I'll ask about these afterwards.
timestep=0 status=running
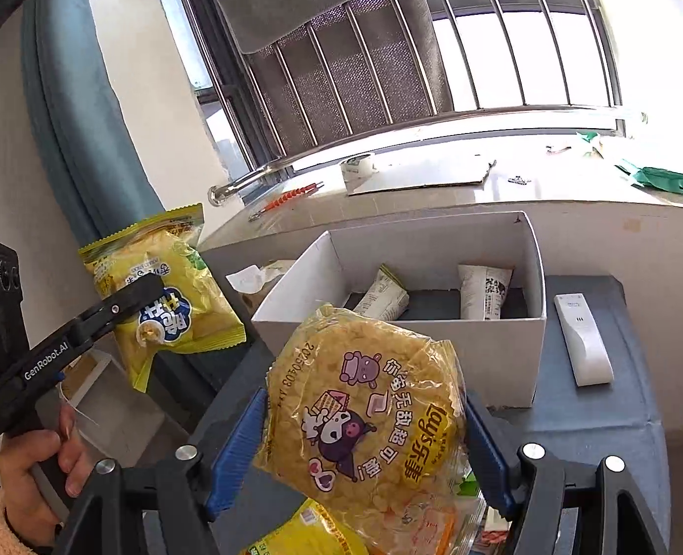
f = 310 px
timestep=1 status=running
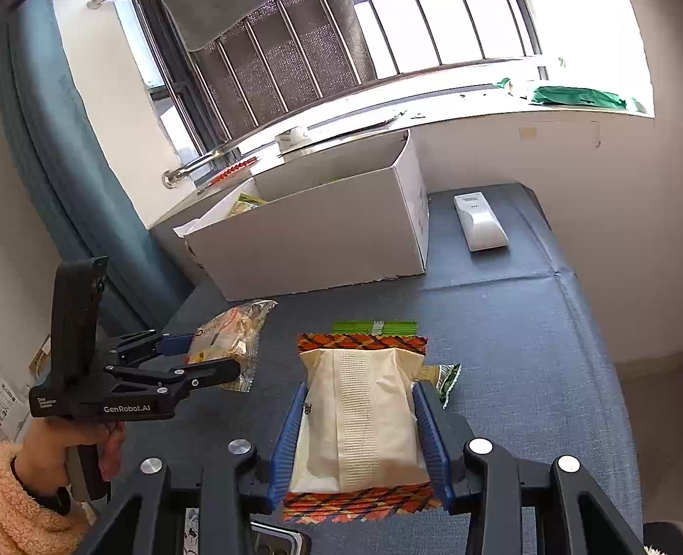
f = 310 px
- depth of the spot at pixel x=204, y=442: 9.1 in
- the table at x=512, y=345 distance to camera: 8.0 in
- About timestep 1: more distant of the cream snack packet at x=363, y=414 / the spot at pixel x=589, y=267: the spot at pixel x=589, y=267
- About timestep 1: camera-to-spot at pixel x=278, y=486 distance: 2.5 in
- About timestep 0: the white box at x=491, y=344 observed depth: 8.3 in
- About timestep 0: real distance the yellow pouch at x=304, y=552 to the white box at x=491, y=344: 9.1 in
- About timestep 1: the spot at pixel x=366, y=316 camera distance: 11.6 in
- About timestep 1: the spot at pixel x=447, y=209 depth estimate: 16.6 in
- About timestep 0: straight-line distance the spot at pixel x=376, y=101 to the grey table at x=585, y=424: 34.2 in
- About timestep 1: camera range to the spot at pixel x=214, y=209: 17.0 in
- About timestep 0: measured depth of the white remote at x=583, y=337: 9.8 in
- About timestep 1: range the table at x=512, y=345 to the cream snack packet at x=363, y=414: 6.4 in
